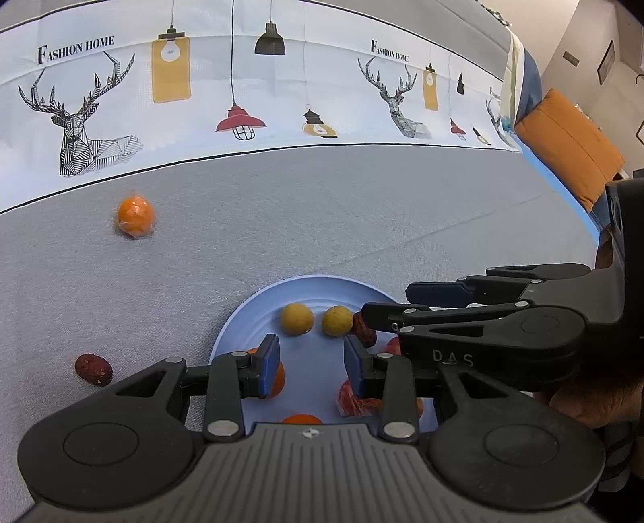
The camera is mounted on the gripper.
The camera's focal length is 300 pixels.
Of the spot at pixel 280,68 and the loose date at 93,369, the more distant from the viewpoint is the spot at pixel 280,68.
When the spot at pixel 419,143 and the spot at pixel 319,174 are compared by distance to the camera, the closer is the spot at pixel 319,174.
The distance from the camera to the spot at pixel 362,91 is 498 mm.
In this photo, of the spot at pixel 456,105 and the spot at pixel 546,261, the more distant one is the spot at pixel 456,105.
